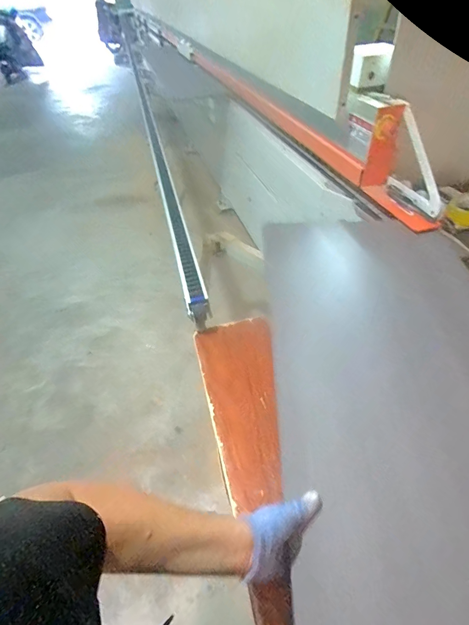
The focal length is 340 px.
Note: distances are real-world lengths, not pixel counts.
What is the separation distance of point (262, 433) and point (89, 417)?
1265 mm

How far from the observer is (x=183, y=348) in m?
1.650

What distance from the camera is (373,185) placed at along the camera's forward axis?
38.72 inches

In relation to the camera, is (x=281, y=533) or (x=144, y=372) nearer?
(x=281, y=533)

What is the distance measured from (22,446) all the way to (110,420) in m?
0.450

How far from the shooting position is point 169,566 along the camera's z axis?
0.340m

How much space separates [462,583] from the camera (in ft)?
1.514

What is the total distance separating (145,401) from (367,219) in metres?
1.200

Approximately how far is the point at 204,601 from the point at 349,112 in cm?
152.3

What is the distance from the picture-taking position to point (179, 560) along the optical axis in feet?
1.128

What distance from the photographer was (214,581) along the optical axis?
1078 millimetres

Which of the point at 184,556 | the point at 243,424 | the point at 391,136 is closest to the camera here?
the point at 184,556

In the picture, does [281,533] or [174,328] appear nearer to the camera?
[281,533]

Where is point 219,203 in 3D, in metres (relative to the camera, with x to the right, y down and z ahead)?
(-0.113, -0.828, 2.588)

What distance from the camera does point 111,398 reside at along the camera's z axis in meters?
1.599

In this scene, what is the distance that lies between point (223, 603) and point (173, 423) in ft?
2.070

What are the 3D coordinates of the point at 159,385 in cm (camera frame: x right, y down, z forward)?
(-35.0, 34.1, 160.0)

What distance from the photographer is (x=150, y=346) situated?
1.702 m

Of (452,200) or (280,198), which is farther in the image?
(280,198)

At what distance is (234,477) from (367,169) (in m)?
0.877

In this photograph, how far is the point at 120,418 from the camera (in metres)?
1.541

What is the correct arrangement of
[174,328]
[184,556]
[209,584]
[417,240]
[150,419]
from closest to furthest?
[184,556] → [417,240] → [209,584] → [150,419] → [174,328]

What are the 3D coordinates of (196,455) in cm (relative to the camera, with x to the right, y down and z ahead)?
(-14.8, 56.2, 133.5)
